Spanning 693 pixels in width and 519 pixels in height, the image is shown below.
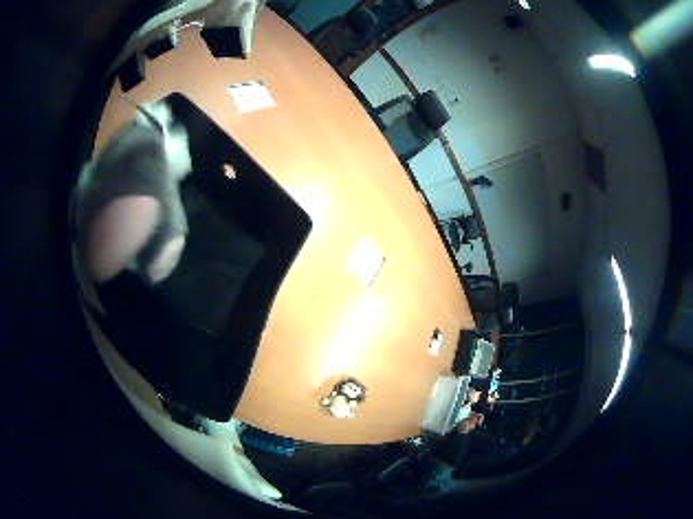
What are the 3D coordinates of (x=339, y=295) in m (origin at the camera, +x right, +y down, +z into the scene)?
(-0.023, 0.124, 0.567)

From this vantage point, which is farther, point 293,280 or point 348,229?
point 348,229

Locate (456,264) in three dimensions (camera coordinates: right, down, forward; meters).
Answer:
(2.036, 0.192, 2.710)

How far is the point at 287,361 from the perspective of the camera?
1.422ft

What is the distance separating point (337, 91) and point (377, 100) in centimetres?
205.0

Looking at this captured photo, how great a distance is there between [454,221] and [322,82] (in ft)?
9.288

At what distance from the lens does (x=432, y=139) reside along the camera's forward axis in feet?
2.917

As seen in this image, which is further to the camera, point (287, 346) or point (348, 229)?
point (348, 229)

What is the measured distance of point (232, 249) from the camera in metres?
0.366

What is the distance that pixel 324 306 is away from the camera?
52.7 cm

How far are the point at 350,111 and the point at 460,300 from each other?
1778 mm

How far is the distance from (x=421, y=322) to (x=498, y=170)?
250.6 centimetres

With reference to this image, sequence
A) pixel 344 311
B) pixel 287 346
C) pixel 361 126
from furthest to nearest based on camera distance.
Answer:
1. pixel 361 126
2. pixel 344 311
3. pixel 287 346

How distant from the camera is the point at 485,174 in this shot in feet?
5.652

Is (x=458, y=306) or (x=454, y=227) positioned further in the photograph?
(x=454, y=227)

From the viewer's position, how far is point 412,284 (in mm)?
850

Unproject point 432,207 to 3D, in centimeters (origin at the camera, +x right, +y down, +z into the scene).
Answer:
(156.7, -89.4, 264.1)

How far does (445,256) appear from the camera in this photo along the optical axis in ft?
3.989

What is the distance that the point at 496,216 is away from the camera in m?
2.028

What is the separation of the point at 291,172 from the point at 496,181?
285.5 cm

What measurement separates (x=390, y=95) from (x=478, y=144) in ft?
5.189

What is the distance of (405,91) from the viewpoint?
1.497 metres

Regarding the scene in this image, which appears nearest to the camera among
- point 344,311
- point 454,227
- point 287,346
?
point 287,346
